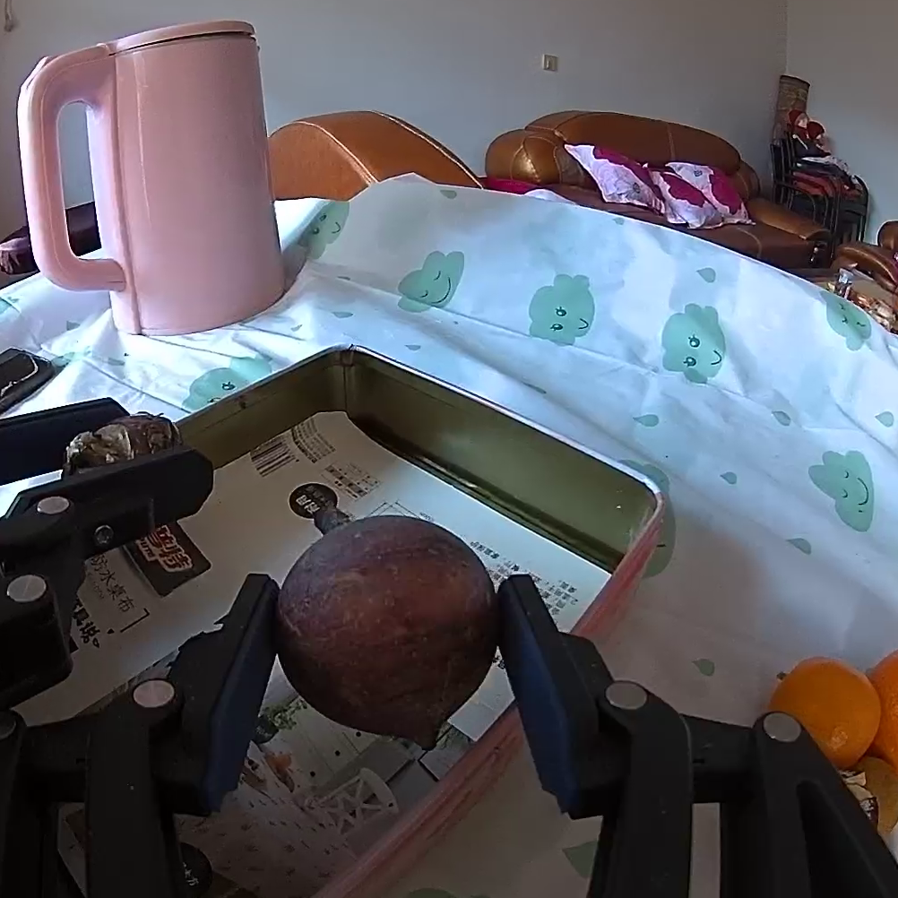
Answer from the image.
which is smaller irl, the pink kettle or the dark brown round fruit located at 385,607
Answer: dark brown round fruit
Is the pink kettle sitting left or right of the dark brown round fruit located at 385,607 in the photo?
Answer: left
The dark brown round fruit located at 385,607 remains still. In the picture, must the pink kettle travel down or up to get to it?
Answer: down
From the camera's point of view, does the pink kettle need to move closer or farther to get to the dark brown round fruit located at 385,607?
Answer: closer
